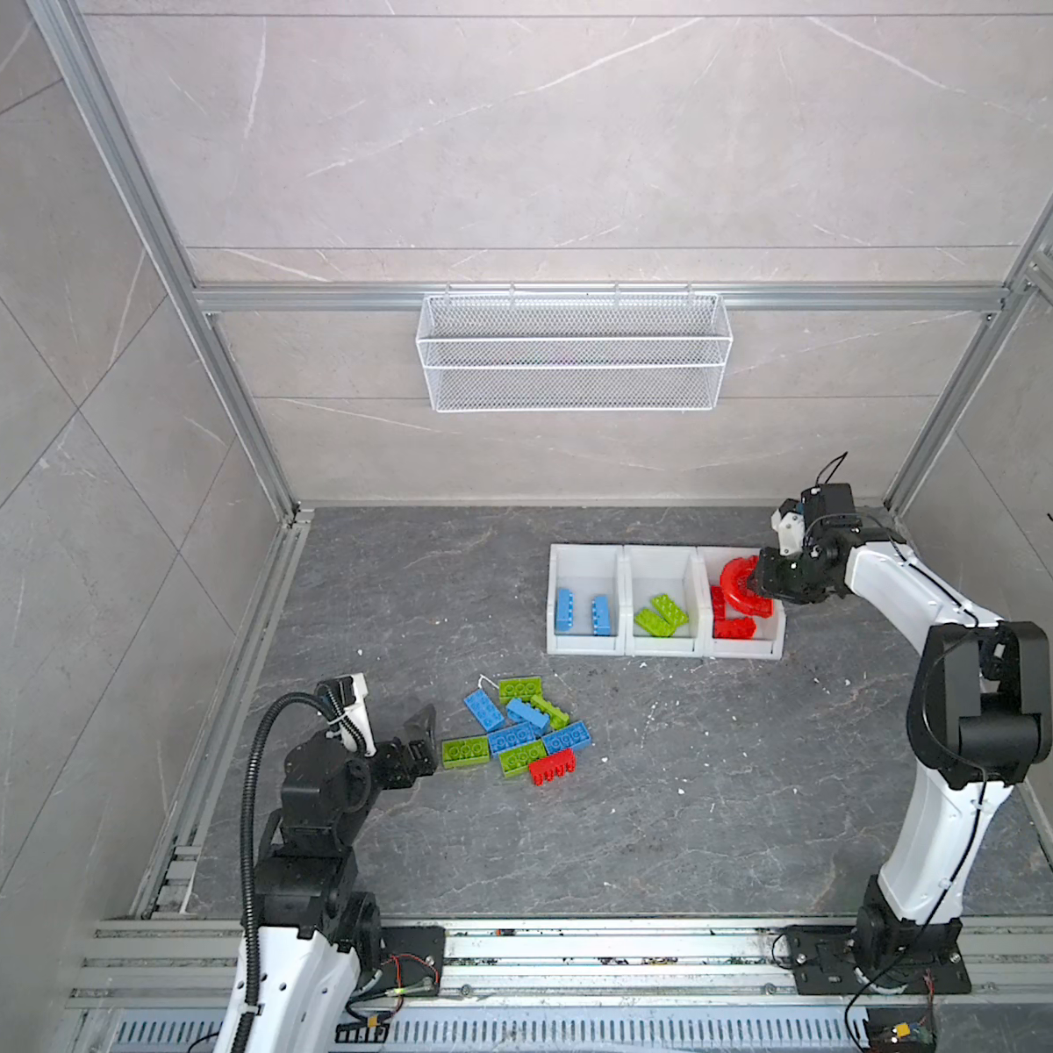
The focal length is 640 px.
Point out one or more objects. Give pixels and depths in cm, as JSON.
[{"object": "blue lego brick right low", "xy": [602, 616], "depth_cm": 103.1}, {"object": "blue lego brick right upright", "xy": [565, 598], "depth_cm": 105.1}]
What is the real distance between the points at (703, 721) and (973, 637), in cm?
46.8
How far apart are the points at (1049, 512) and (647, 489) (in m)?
0.633
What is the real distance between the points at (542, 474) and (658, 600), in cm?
34.4
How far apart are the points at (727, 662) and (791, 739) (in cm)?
14.7
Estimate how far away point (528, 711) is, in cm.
93.4
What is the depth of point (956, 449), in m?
1.109
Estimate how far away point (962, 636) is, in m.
0.521
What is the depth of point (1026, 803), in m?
0.925
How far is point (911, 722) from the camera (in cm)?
58.3
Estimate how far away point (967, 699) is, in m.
0.531
